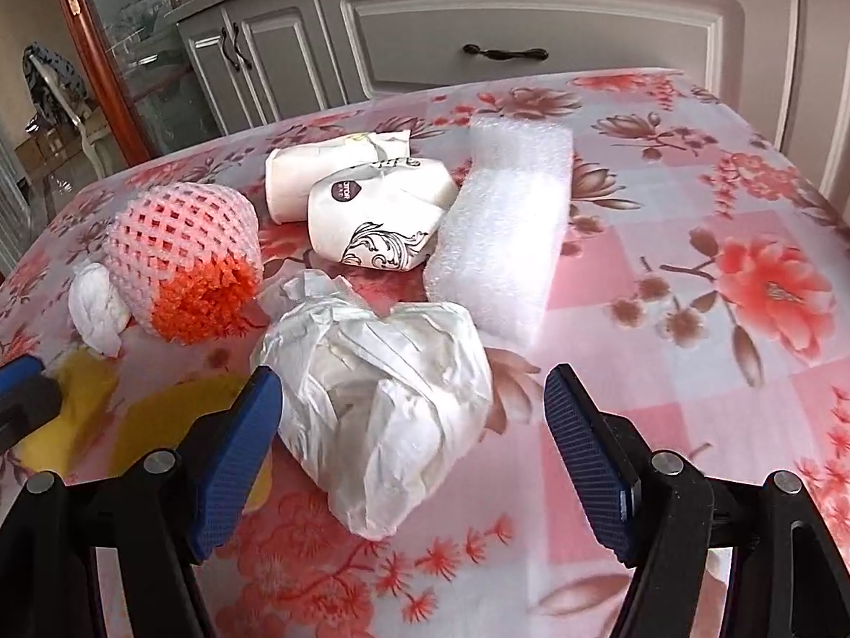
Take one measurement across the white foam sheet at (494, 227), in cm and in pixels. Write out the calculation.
Actual size ≈ 5.5 cm
Opposite edges: (445, 215), (561, 245)
Apparent size = sqrt((561 - 445)^2 + (245 - 215)^2) = 120 px
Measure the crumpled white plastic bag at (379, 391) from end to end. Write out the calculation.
Actual size ≈ 6.9 cm
Opposite edges: (292, 304), (453, 465)
Apparent size = sqrt((453 - 292)^2 + (465 - 304)^2) = 228 px
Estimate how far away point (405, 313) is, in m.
0.132
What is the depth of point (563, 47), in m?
0.476
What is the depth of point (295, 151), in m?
0.260
